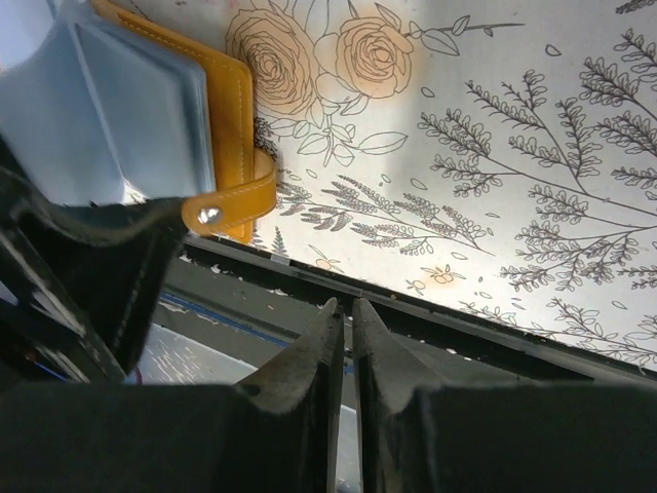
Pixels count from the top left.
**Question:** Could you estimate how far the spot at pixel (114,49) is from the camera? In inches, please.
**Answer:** about 6.8 in

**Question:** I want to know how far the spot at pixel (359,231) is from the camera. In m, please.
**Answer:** about 0.200 m

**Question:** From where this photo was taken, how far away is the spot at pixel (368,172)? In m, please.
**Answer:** about 0.174 m

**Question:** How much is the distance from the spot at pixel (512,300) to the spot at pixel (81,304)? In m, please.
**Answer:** about 0.160 m

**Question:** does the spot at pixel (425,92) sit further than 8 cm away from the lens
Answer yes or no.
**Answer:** yes

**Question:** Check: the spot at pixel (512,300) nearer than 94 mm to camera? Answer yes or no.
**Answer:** no

